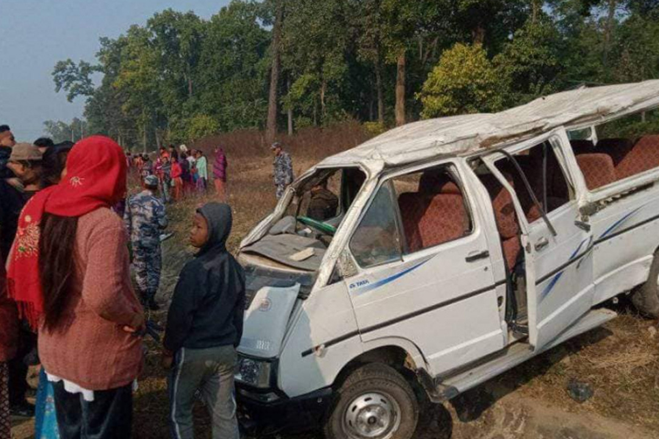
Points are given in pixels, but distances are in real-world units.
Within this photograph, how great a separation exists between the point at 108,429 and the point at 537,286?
10.2ft

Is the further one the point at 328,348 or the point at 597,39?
the point at 597,39

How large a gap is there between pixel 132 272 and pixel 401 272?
611 centimetres

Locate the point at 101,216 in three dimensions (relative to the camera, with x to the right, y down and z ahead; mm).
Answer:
(-1031, -12, 2445)

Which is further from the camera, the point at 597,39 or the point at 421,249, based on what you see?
the point at 597,39

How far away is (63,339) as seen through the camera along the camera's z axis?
2.59 meters

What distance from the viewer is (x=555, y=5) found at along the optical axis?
3512 centimetres

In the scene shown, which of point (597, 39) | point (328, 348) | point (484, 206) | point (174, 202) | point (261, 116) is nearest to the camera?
point (328, 348)

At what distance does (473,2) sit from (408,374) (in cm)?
2182

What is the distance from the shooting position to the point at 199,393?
342 centimetres

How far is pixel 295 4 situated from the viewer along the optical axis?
31.2 m

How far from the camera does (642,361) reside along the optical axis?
16.0ft

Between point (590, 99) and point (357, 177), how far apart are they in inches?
96.5

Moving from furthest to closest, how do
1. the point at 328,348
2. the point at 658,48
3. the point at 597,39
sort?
the point at 597,39, the point at 658,48, the point at 328,348

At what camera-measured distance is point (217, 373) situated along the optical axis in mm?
3164

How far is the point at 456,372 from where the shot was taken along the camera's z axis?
4.01m

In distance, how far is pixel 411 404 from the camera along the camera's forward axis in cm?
378

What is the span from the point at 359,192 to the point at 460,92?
2067 cm

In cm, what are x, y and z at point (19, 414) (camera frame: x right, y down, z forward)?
(-248, 156, 431)

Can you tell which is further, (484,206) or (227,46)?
(227,46)

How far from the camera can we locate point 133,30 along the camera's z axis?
2869 inches

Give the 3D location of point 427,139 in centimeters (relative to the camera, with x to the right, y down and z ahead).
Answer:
(76, -62, 420)

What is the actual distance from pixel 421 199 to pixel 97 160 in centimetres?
279
